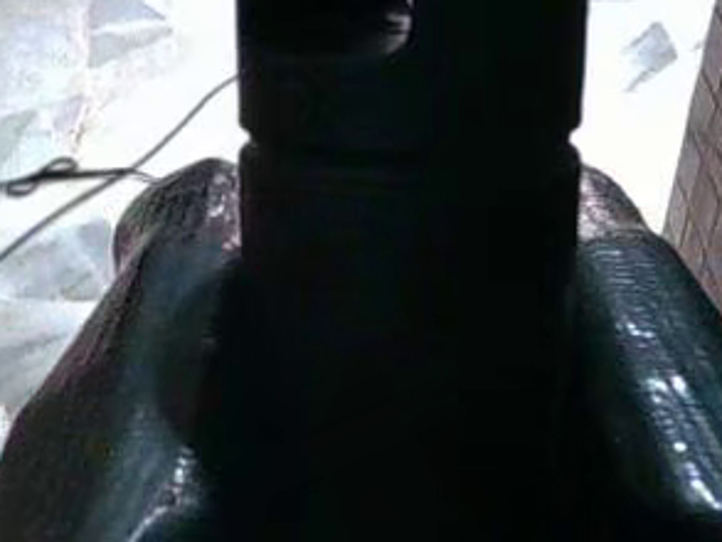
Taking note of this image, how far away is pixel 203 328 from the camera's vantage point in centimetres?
6.5

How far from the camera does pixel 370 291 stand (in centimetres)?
6.2

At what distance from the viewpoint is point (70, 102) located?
1.447 metres

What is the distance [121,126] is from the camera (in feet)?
4.588

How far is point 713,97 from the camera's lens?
73.2 cm

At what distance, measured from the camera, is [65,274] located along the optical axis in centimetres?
119.4

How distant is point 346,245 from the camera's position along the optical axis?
0.199ft
